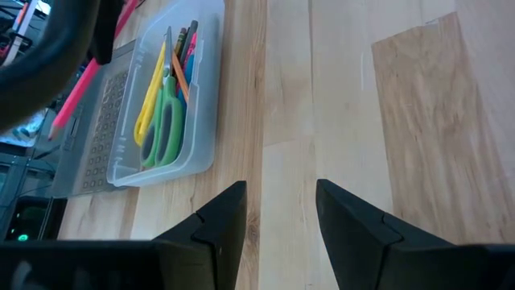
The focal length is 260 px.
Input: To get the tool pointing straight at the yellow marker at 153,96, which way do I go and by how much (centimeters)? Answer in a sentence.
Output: Translate 13.6 centimeters left and 0.8 centimeters up.
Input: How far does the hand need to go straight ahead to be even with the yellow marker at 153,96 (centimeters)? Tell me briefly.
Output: Around 21.1 centimeters forward.
